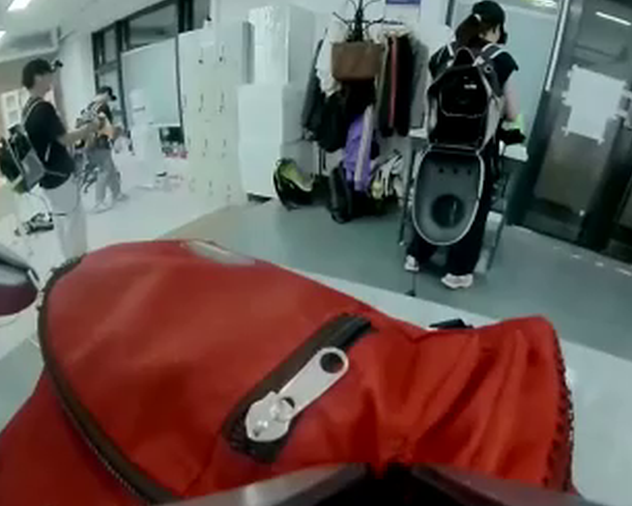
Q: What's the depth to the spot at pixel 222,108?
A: 2.94 meters
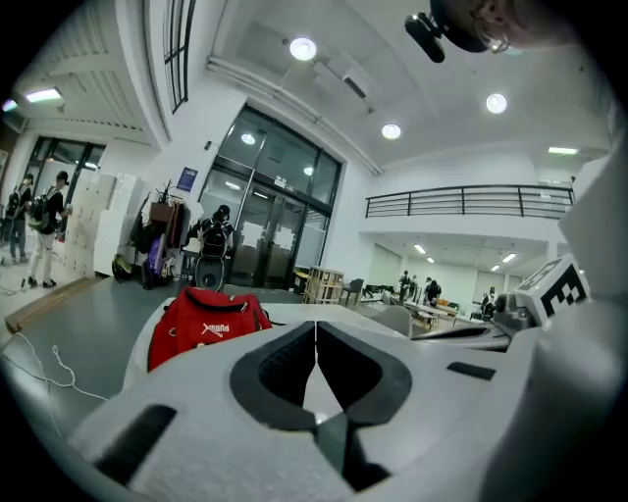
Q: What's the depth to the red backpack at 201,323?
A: 0.32 meters
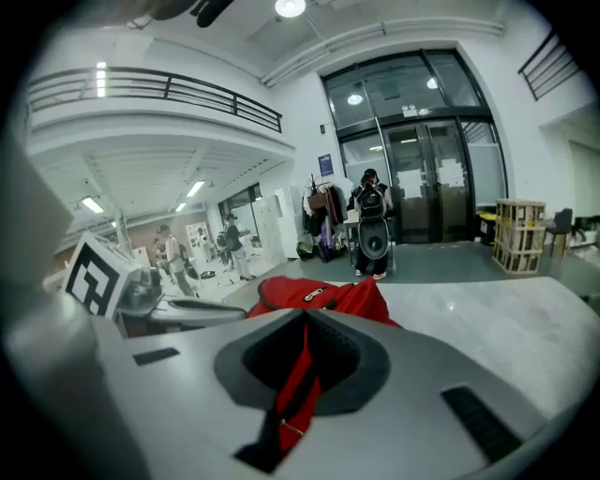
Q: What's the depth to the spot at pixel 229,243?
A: 3.09 meters
